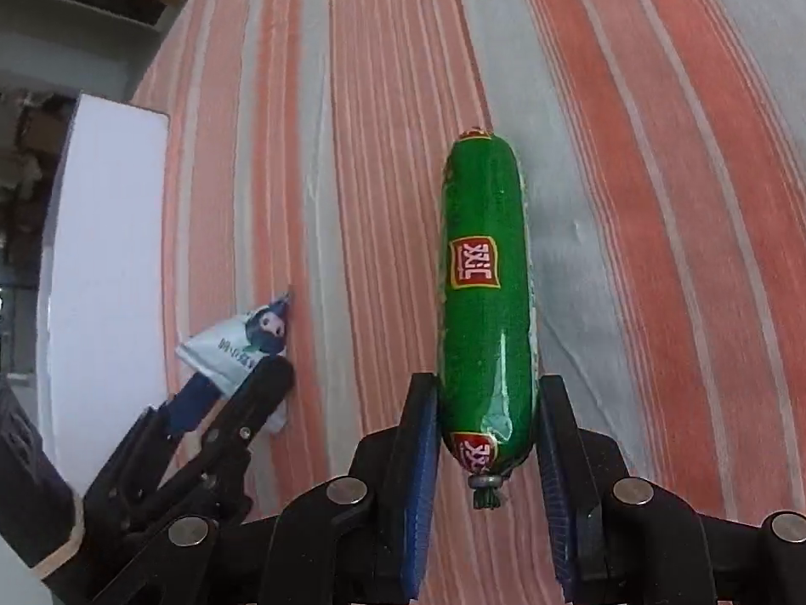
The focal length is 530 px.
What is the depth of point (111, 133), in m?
0.394
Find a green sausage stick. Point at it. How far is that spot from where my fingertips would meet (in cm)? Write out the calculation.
Where the fingertips would meet: at (484, 400), depth ≈ 12.9 cm
Green sausage stick: at (489, 304), depth ≈ 11.4 cm
Ahead = object depth - fingertip depth = 11.4 - 12.9 = -1.5 cm
Right of the fingertips ≈ 0.1 cm
Down from the fingertips ≈ -2.6 cm
Straight-line distance = √(ahead² + right² + down²) = √((-1.5)² + 0.1² + (-2.6)²) = 3.0 cm
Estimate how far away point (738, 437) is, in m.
0.109
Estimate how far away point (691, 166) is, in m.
0.126
